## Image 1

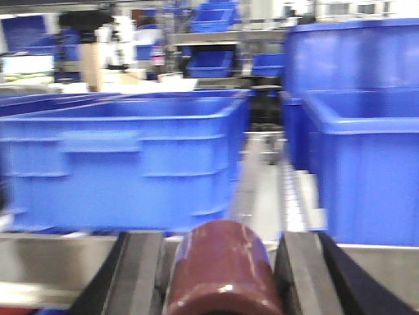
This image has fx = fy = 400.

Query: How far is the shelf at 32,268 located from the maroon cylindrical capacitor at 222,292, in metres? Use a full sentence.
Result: The direct distance between the shelf at 32,268 and the maroon cylindrical capacitor at 222,292 works out to 0.524 m.
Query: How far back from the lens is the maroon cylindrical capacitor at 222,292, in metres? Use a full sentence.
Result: The maroon cylindrical capacitor at 222,292 sits 0.090 m from the camera.
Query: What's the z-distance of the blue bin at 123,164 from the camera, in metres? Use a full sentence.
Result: From the lens, the blue bin at 123,164 is about 0.535 m away.
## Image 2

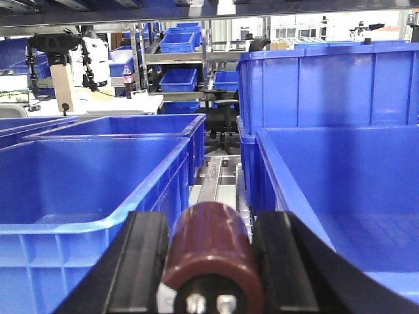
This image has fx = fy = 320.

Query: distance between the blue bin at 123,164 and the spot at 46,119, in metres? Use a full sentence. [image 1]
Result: The 3D distance between the blue bin at 123,164 and the spot at 46,119 comes to 0.117 m.
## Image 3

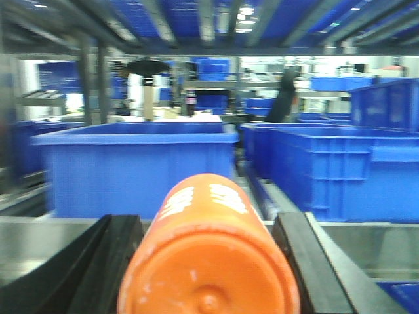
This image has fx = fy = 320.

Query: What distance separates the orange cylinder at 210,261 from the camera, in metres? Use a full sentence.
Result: In camera coordinates, the orange cylinder at 210,261 has a depth of 0.078 m.
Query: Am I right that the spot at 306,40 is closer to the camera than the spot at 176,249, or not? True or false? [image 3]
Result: False.
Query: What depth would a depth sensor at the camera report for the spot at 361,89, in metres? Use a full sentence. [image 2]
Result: Relative to the camera, the spot at 361,89 sits at a depth of 0.603 m.
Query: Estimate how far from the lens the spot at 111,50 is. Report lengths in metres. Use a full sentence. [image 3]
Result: Looking through the camera, the spot at 111,50 is about 1.077 m away.
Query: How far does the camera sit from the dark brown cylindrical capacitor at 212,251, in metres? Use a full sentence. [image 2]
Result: Relative to the camera, the dark brown cylindrical capacitor at 212,251 sits at a depth of 0.088 m.
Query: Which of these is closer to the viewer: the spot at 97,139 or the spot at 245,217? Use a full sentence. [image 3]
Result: Between the spot at 97,139 and the spot at 245,217, the one more in the foreground is the spot at 245,217.
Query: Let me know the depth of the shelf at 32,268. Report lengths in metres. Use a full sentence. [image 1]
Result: The distance between the lens and the shelf at 32,268 is 0.546 m.
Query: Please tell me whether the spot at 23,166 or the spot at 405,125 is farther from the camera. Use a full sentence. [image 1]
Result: Of the spot at 23,166 and the spot at 405,125, the one farther from the camera is the spot at 23,166.
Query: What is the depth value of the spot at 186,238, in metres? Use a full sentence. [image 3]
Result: The distance from the camera to the spot at 186,238 is 0.079 m.
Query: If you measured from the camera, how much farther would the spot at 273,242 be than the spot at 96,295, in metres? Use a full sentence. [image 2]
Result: The depth offset of the spot at 273,242 relative to the spot at 96,295 is 0.022 m.
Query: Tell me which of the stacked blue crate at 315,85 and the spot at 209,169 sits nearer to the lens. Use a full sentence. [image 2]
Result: Out of the stacked blue crate at 315,85 and the spot at 209,169, closest to the camera is the stacked blue crate at 315,85.
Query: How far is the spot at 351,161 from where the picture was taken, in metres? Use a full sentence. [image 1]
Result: By my estimate, the spot at 351,161 is 0.463 m from the camera.
